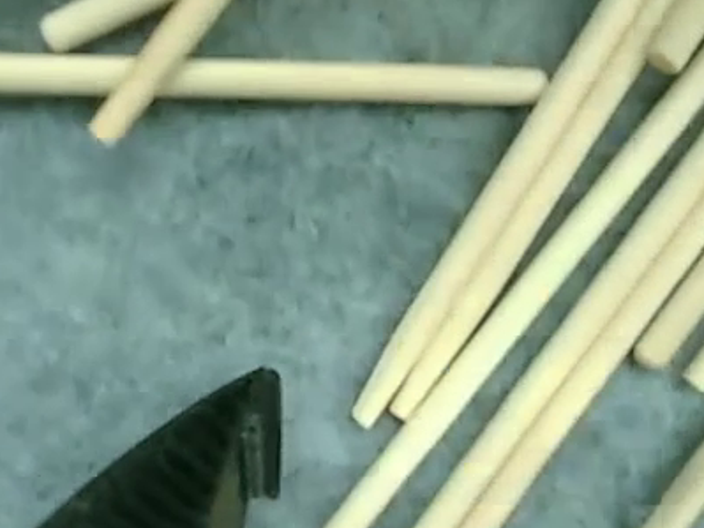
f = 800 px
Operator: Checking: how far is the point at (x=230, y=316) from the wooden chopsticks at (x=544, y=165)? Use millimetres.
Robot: 64 millimetres.
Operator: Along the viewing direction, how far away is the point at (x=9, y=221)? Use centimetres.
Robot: 14.8 centimetres.
